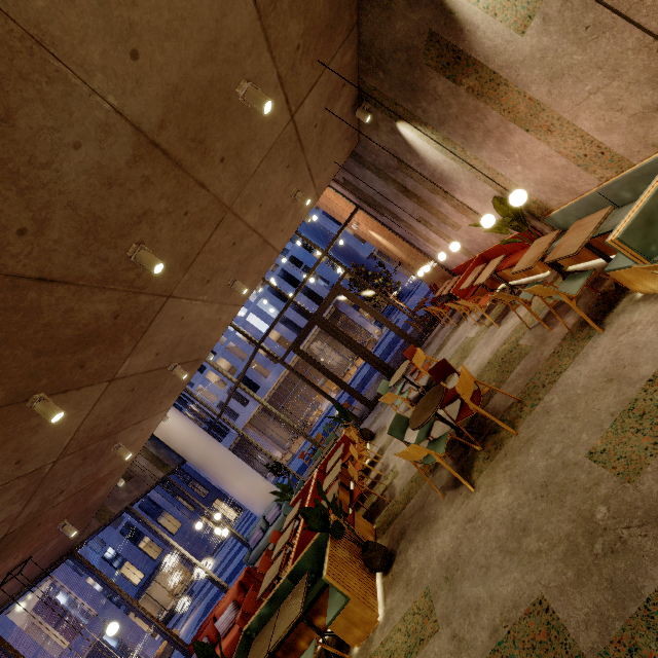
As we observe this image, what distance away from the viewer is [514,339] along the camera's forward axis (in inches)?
213

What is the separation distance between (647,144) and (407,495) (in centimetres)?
525

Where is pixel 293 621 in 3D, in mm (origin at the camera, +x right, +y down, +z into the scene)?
(-415, 3423, 3850)

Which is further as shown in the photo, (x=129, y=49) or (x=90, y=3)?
(x=129, y=49)

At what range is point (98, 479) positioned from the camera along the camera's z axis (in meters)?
6.81

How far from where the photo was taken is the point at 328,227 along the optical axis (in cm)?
3538

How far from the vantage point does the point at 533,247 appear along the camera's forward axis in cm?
503

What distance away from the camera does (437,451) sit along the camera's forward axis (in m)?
4.16

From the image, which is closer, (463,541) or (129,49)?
(129,49)

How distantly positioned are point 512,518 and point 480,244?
253 inches

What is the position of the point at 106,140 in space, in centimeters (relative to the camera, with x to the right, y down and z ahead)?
(-170, -144, 252)

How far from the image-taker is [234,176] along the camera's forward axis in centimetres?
420

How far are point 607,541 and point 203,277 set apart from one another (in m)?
5.35

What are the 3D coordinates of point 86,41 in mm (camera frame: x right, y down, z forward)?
(-1492, -1771, 2027)

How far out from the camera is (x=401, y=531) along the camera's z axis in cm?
462

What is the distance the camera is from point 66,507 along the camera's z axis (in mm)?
6309

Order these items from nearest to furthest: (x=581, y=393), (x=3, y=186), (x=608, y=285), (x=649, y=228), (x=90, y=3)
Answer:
(x=90, y=3)
(x=3, y=186)
(x=649, y=228)
(x=581, y=393)
(x=608, y=285)

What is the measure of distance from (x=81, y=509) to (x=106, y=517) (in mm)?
2991

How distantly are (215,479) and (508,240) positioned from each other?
12.4 m

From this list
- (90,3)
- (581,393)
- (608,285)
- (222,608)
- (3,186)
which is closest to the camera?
(90,3)

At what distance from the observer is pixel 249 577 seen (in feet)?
25.3

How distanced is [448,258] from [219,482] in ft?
37.6

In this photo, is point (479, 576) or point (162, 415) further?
point (162, 415)
